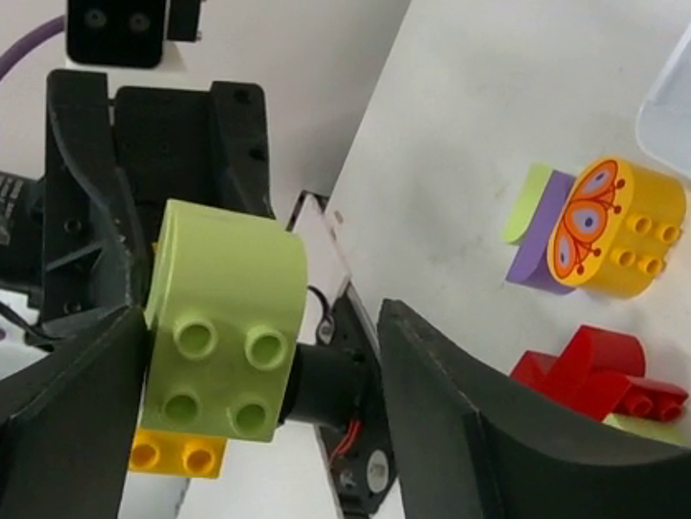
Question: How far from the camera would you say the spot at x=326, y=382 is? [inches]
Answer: 19.9

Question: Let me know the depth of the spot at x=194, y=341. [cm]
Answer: 14.2

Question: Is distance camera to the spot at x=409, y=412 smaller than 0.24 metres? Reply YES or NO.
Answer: YES

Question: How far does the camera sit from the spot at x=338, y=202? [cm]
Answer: 69.3

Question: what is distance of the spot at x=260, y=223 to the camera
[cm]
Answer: 15.5

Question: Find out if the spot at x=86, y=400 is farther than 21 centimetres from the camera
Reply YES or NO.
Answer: NO

